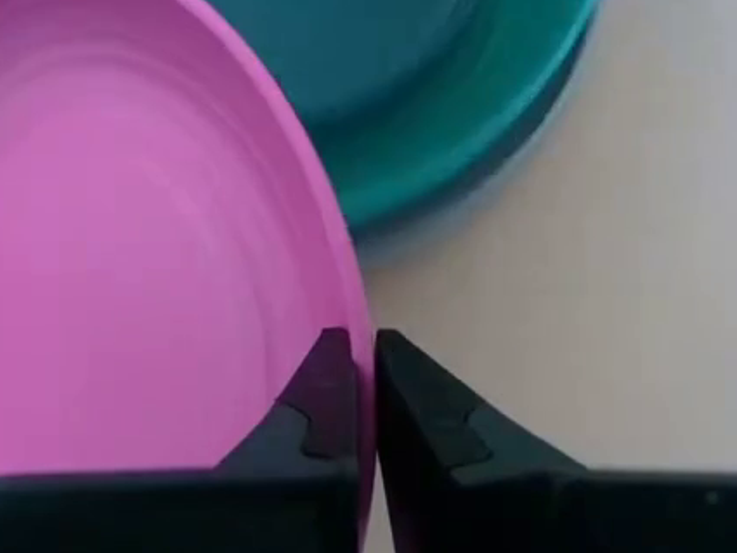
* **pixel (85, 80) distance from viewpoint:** 13.3 cm
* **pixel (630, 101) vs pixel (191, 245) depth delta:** 10.8 cm
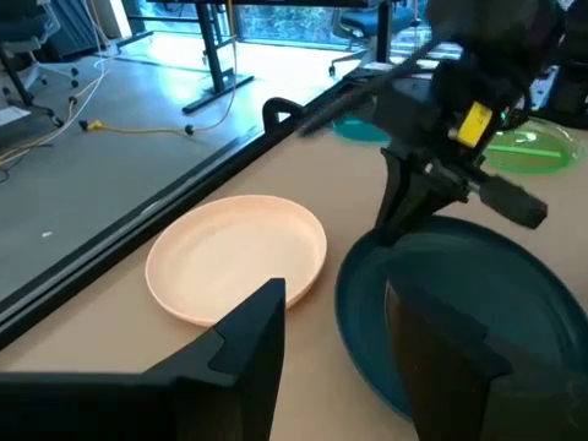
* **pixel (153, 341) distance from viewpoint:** 35.1 cm
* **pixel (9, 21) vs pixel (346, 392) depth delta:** 296.5 cm
